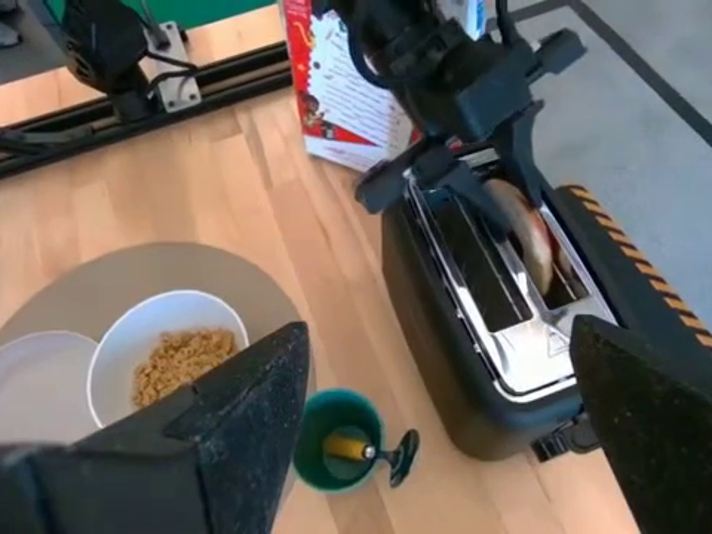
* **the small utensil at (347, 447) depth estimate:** 0.42 m
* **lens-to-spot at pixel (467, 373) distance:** 0.34 m
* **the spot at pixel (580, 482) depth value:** 0.44 m
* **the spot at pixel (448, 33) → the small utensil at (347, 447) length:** 0.34 m
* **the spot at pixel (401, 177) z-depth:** 0.32 m
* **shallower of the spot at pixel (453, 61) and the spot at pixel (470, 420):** the spot at pixel (453, 61)
